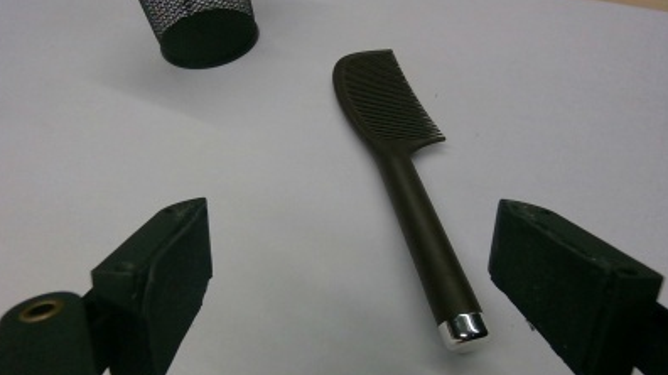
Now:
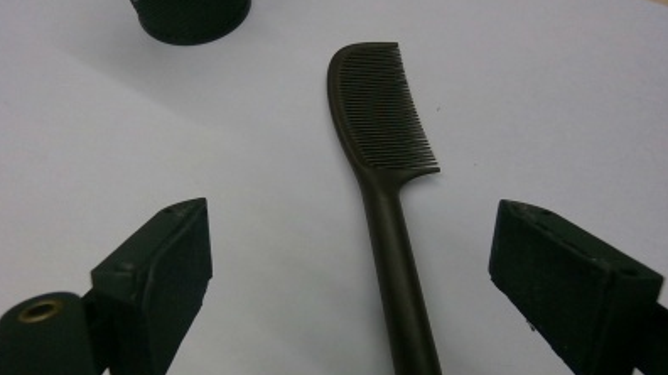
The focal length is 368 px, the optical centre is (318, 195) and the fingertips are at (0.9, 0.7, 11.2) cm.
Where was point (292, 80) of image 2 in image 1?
[301, 86]
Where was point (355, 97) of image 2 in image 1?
[359, 90]
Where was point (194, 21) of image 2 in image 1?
[209, 48]
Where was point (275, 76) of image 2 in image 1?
[285, 85]
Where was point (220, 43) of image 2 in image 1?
[234, 64]
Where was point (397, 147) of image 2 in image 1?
[403, 124]
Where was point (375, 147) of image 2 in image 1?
[383, 125]
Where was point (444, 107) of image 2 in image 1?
[442, 93]
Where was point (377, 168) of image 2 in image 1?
[387, 140]
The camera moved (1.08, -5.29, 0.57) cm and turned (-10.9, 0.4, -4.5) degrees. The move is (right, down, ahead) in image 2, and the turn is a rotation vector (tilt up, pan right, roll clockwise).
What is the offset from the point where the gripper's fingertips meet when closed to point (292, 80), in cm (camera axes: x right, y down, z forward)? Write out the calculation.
Match in image 1: (301, 86)
Lens distortion: small
Corrected for the turn = (301, 86) rotated by (10.9, -0.4, 4.5) degrees = (309, 3)
Parallax in y = 3 - 80 = -77 px
Pixels from centre = 3 - 195 = -192 px
Depth = (focal length * move down - pixels from centre * move ahead) / parallax = (368 * (-5.29) - (-192) * 0.57) / (-77) = (-1946.72 - (-109.44)) / (-77) = -1837.28 / (-77) = 23.9 cm
Right of the camera = (x - centre x) * depth / focal length = (292 - 318) * 23.9 / 368 = -1.7 cm
Down from the camera = (y - centre y) * depth / focal length = (80 - 195) * 23.9 / 368 = -7.5 cm
Offset = (right, down, depth) - fingertips = (-1.7, -7.5, 23.9) - (0.9, 0.7, 11.2) = (-2.6, -8.2, 12.7) cm
Would the fingertips close on that exact spot? no
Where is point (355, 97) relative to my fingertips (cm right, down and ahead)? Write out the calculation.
Match in image 1: (359, 90)
Lens distortion: small
Corrected for the turn = (359, 90) rotated by (10.9, -0.4, 4.5) degrees = (371, 13)
Parallax in y = 13 - 97 = -84 px
Pixels from centre = 13 - 195 = -182 px
Depth = (focal length * move down - pixels from centre * move ahead) / parallax = (368 * (-5.29) - (-182) * 0.57) / (-84) = (-1946.72 - (-103.74)) / (-84) = -1842.98 / (-84) = 21.9 cm
Right of the camera = (x - centre x) * depth / focal length = (355 - 318) * 21.9 / 368 = 2.2 cm
Down from the camera = (y - centre y) * depth / focal length = (97 - 195) * 21.9 / 368 = -5.8 cm
Offset = (right, down, depth) - fingertips = (2.2, -5.8, 21.9) - (0.9, 0.7, 11.2) = (1.3, -6.5, 10.7) cm
Would the fingertips close on that exact spot? no
